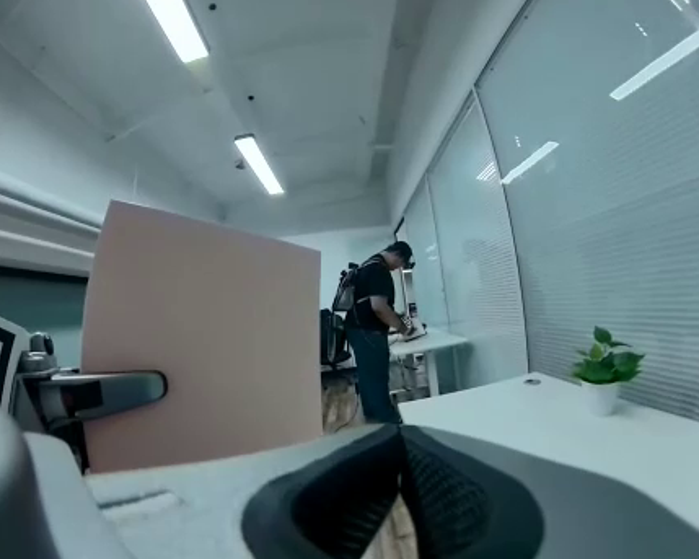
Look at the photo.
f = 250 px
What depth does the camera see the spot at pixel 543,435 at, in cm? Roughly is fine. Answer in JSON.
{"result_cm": 40}
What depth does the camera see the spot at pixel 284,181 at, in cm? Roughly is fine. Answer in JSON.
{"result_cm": 457}
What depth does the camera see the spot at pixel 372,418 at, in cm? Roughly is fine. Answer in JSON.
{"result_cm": 214}
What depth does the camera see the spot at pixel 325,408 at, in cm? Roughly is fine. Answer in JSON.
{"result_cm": 282}
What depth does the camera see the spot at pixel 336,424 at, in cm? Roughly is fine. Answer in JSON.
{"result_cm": 232}
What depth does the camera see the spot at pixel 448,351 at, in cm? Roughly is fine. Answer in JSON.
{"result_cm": 226}
